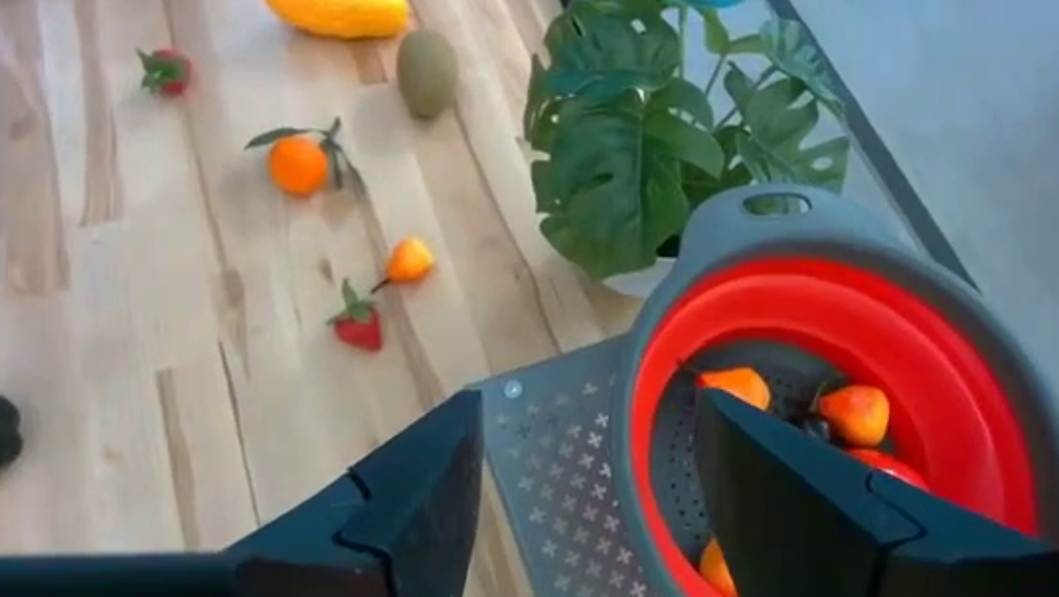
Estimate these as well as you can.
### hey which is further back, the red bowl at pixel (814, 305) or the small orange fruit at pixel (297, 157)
The small orange fruit.

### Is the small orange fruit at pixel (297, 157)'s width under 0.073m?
Yes.

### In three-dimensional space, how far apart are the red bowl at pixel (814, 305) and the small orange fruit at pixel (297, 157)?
37.3cm.

